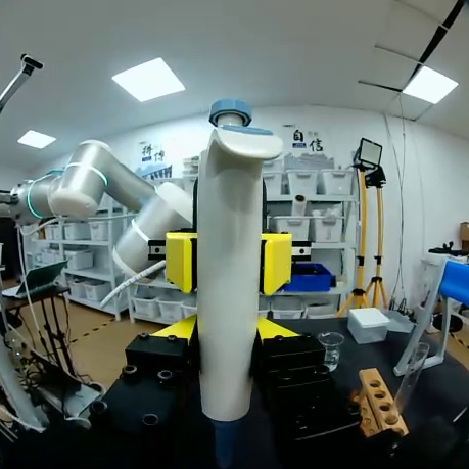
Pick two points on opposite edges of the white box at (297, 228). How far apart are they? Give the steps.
Actual size ~ 27.2 cm
Opposite edges: (277, 228), (309, 228)
Size in pixels = 309 - 277 = 32 px
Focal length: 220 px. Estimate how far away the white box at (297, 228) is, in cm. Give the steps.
Depth = focal length * actual size / size in pixels = 220 * 27.2 / 32 = 187.0 cm
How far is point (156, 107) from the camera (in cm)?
228.4
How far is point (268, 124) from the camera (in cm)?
231.8
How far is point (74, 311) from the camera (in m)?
2.309
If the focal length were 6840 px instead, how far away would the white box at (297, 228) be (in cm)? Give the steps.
Depth = focal length * actual size / size in pixels = 6840 * 27.2 / 32 = 5814.0 cm
